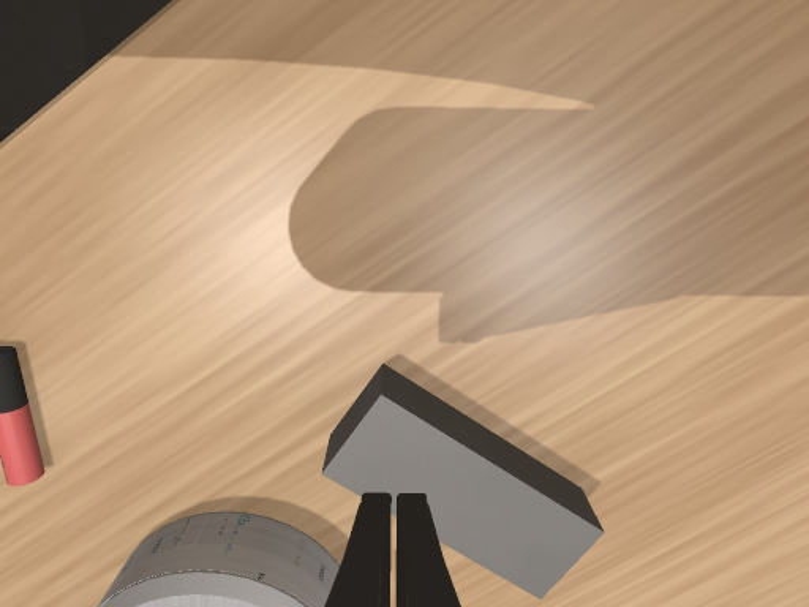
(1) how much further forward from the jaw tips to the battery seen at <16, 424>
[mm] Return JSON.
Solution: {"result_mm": 69}
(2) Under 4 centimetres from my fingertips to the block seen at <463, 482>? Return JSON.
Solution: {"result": false}
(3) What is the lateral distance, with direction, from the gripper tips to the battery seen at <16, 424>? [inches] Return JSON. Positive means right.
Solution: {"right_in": -4.6}
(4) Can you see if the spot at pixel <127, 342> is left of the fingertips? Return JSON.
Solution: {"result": true}
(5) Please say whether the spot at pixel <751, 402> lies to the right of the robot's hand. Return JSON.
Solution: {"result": true}
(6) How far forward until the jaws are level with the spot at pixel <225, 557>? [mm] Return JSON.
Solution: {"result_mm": 55}
